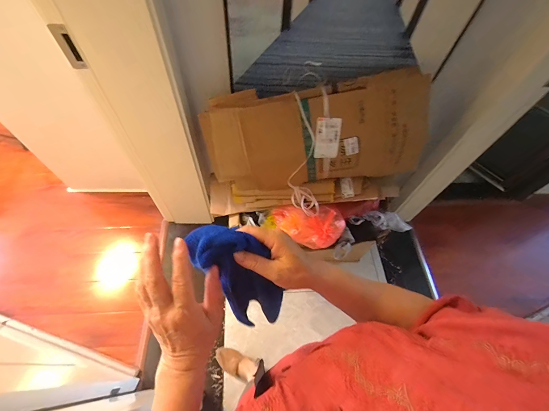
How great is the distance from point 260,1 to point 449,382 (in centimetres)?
85.0

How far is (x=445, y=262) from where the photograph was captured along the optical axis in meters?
1.977

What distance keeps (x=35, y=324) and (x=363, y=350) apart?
154.0cm

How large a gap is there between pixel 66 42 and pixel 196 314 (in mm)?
796

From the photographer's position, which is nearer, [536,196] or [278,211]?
[278,211]

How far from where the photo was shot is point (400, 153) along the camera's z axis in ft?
3.106

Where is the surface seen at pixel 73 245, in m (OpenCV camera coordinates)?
(-1.125, 0.221, 1.479)

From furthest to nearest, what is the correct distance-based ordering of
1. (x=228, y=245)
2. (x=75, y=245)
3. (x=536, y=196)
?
(x=536, y=196) → (x=75, y=245) → (x=228, y=245)

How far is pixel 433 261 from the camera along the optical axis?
2.006 meters

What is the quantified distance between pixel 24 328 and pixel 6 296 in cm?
30.2

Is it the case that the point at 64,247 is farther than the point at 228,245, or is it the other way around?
the point at 64,247

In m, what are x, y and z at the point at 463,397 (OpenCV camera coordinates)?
(0.152, 0.154, 0.213)

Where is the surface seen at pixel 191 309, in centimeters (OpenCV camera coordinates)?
(-9.2, 11.5, 29.3)

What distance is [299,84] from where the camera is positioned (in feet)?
3.018

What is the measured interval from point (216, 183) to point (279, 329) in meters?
0.722

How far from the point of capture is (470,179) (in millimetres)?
1774

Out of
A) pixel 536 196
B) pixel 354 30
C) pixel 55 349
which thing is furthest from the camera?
pixel 536 196

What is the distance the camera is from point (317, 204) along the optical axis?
1033mm

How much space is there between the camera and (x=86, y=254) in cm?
141.9

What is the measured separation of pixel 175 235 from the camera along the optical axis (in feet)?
4.609

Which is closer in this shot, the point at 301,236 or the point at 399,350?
the point at 399,350

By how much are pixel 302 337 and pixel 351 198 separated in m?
0.677

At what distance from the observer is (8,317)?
120.7cm
